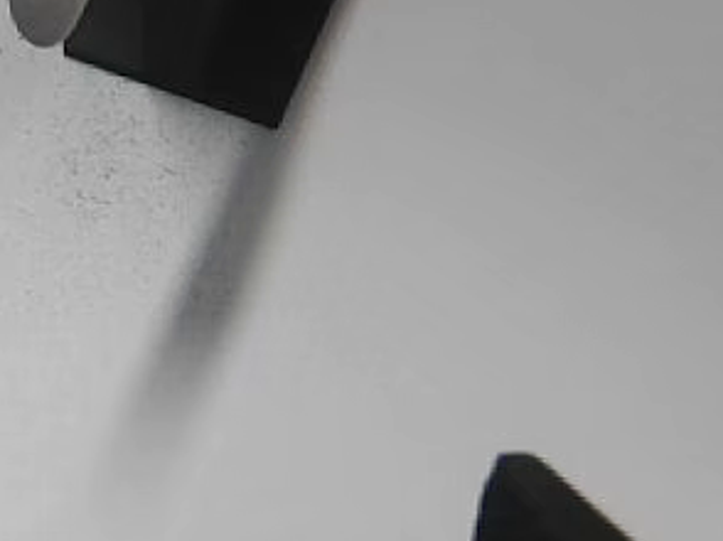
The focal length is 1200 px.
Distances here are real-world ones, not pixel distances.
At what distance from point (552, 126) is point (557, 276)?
0.187ft

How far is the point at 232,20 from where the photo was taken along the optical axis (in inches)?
16.18

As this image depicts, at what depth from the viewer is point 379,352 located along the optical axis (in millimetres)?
370

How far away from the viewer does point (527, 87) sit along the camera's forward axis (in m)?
0.423

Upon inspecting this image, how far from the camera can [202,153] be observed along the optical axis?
1.293 feet

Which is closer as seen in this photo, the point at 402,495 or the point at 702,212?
the point at 402,495

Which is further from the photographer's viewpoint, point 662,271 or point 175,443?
point 662,271

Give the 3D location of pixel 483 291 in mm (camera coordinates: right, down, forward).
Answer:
(38, 7, 384)

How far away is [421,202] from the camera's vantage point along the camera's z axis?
0.396m

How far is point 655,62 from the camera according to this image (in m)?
0.435

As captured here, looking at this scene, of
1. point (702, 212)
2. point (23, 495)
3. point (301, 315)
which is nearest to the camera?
point (23, 495)

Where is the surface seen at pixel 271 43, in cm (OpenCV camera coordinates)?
(-3.1, -7.7, 41.3)

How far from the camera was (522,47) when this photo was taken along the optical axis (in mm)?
431

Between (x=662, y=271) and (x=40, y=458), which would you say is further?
(x=662, y=271)

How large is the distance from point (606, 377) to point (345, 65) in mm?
137

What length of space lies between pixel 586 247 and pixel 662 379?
4.9 centimetres

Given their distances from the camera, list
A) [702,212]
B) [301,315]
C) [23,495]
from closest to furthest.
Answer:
1. [23,495]
2. [301,315]
3. [702,212]

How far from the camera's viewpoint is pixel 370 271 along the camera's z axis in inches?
15.04

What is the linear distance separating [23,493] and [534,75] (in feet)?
0.730

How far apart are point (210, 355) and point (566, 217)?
0.126m

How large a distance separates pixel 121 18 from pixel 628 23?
0.583ft

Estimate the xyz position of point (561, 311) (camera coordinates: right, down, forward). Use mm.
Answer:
(62, 13, 385)

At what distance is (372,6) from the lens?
43.2 centimetres
